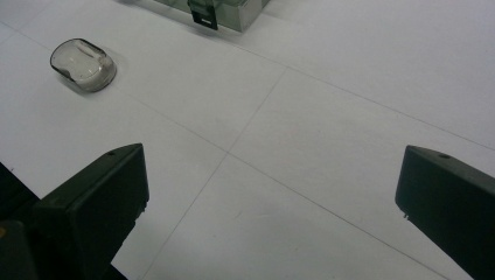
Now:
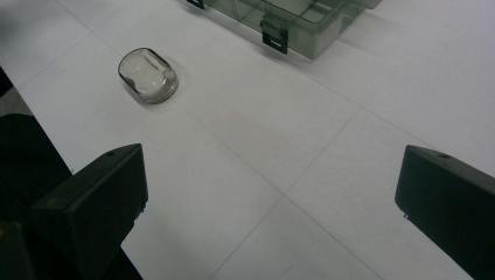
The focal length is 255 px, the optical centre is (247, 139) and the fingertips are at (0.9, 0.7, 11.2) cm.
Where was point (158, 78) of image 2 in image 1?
[94, 66]
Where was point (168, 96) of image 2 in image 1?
[108, 82]
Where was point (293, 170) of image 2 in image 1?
[234, 130]
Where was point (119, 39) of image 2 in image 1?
[47, 34]
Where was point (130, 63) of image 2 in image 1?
[62, 55]
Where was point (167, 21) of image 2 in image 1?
[98, 13]
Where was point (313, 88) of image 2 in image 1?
[245, 57]
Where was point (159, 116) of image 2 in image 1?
[101, 103]
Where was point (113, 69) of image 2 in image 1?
[45, 63]
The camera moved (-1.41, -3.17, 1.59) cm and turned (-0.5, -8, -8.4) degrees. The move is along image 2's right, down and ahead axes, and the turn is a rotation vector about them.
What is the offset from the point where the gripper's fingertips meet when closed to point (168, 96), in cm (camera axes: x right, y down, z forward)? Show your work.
Same point in image 1: (108, 82)
Lens distortion: small
Corrected for the turn = (108, 82) rotated by (0.5, 8, 8.4) degrees = (160, 67)
Parallax in y = 67 - 96 = -29 px
Pixels from centre = 67 - 139 = -72 px
Depth = (focal length * move down - pixels from centre * move ahead) / parallax = (255 * (-3.17) - (-72) * 1.59) / (-29) = (-808.35 - (-114.48)) / (-29) = -693.87 / (-29) = 23.9 cm
Right of the camera = (x - centre x) * depth / focal length = (168 - 247) * 23.9 / 255 = -7.4 cm
Down from the camera = (y - centre y) * depth / focal length = (96 - 139) * 23.9 / 255 = -4.0 cm
Offset = (right, down, depth) - fingertips = (-7.4, -4.0, 23.9) - (0.9, 0.7, 11.2) = (-8.3, -4.7, 12.7) cm
If I closed now, would that point be between the fingertips? no
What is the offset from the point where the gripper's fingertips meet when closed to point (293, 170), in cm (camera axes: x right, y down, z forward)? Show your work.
Same point in image 1: (234, 130)
Lens distortion: small
Corrected for the turn = (234, 130) rotated by (0.5, 8, 8.4) degrees = (271, 129)
Parallax in y = 129 - 170 = -41 px
Pixels from centre = 129 - 139 = -10 px
Depth = (focal length * move down - pixels from centre * move ahead) / parallax = (255 * (-3.17) - (-10) * 1.59) / (-41) = (-808.35 - (-15.9)) / (-41) = -792.45 / (-41) = 19.3 cm
Right of the camera = (x - centre x) * depth / focal length = (293 - 247) * 19.3 / 255 = 3.5 cm
Down from the camera = (y - centre y) * depth / focal length = (170 - 139) * 19.3 / 255 = 2.3 cm
Offset = (right, down, depth) - fingertips = (3.5, 2.3, 19.3) - (0.9, 0.7, 11.2) = (2.6, 1.6, 8.1) cm
If I closed now, would that point be between the fingertips? no
